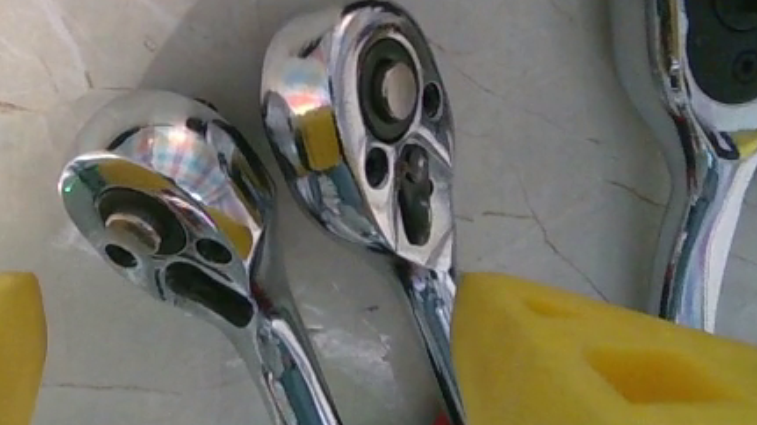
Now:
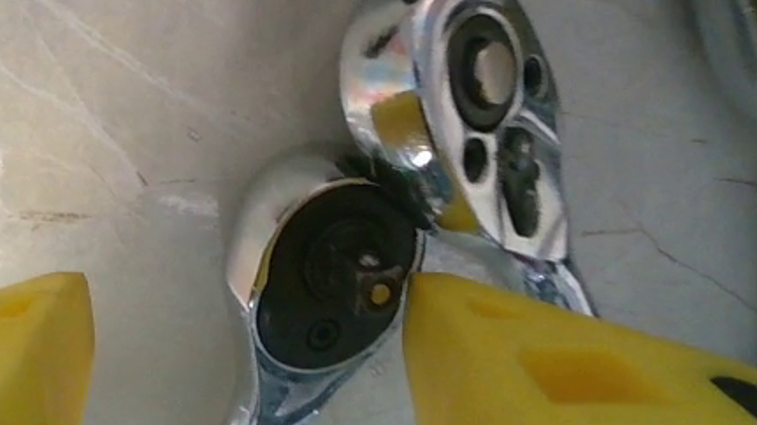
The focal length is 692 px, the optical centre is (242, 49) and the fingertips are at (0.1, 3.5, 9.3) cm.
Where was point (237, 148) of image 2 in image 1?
[189, 65]
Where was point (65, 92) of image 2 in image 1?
out of view
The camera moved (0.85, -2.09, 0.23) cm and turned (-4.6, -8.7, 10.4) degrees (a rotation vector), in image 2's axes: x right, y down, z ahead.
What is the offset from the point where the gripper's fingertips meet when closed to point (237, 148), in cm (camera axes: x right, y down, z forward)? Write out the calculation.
In image 1: (189, 65)
Lens distortion: small
Without the rotation = (189, 65) rotated by (4.6, 8.7, -10.4) degrees = (292, 9)
Parallax in y = 9 - 148 = -139 px
Pixels from centre = 9 - 49 = -40 px
Depth = (focal length * move down - pixels from centre * move ahead) / parallax = (692 * (-2.09) - (-40) * 0.23) / (-139) = (-1446.28 - (-9.2)) / (-139) = -1437.08 / (-139) = 10.3 cm
Right of the camera = (x - centre x) * depth / focal length = (237 - 242) * 10.3 / 692 = -0.1 cm
Down from the camera = (y - centre y) * depth / focal length = (148 - 49) * 10.3 / 692 = 1.5 cm
From the fingertips = (right, down, depth) - fingertips = (-0.1, 1.5, 10.3) - (0.1, 3.5, 9.3) = (-0.2, -2.0, 1.0) cm
Would closing now pinch that exact spot? no
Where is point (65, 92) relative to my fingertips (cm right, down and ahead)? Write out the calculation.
In image 1: out of view, so can't triangulate
Estimated depth ≈ 10.0 cm
Right of the camera = (x - centre x) * depth / focal length = (65 - 242) * 10.0 / 692 = -2.6 cm
Down from the camera = (y - centre y) * depth / focal length = (92 - 49) * 10.0 / 692 = 0.6 cm
From the fingertips = (right, down, depth) - fingertips = (-2.6, 0.6, 10.0) - (0.1, 3.5, 9.3) = (-2.7, -2.9, 0.7) cm
Would closing now pinch that exact spot? no
